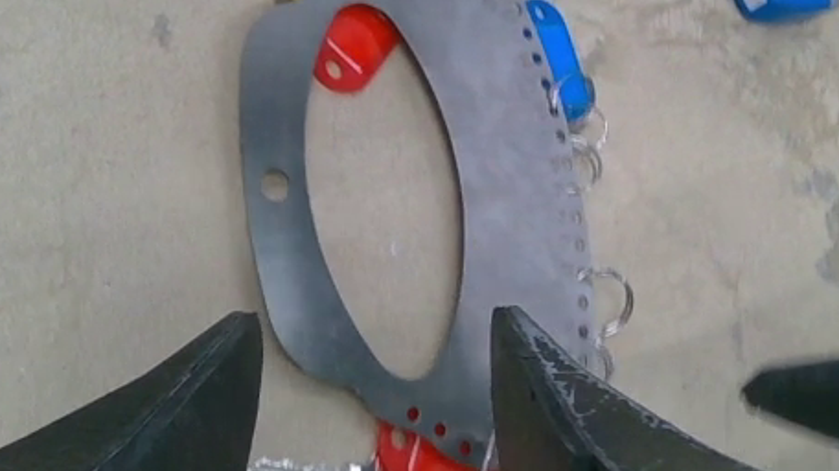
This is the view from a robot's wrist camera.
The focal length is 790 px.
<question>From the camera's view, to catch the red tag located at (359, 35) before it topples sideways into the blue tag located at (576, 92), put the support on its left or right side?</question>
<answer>right</answer>
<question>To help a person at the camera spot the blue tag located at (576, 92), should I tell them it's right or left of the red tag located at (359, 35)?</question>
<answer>right</answer>
